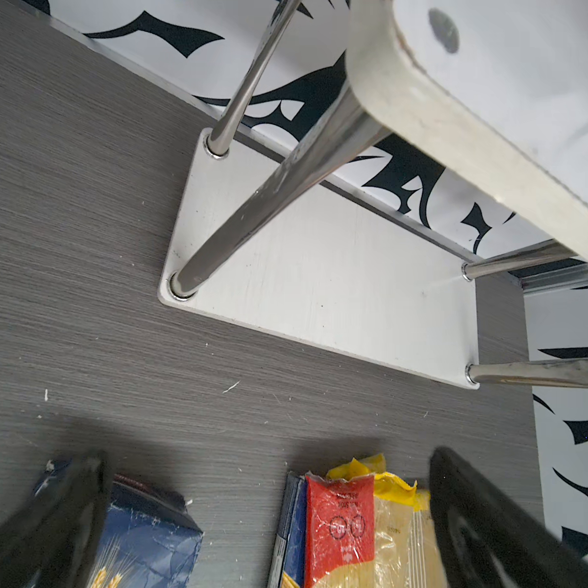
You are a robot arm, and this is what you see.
The side offset from the fingertips to the red pack located at (x=340, y=509) works out to 8 cm to the right.
The forward distance from the fingertips along the approach axis to the red pack located at (x=340, y=509) is 16 cm.
